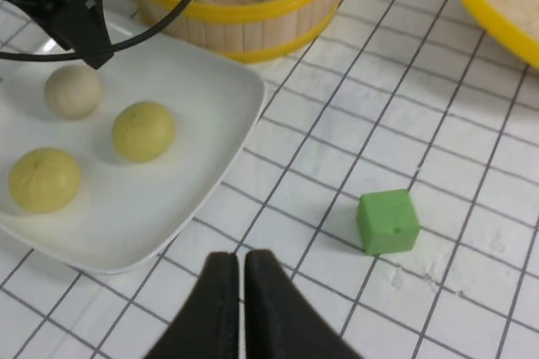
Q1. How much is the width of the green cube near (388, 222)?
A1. 4.2 cm.

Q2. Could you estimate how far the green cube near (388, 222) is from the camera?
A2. 39.7 cm.

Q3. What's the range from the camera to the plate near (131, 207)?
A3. 45.3 cm.

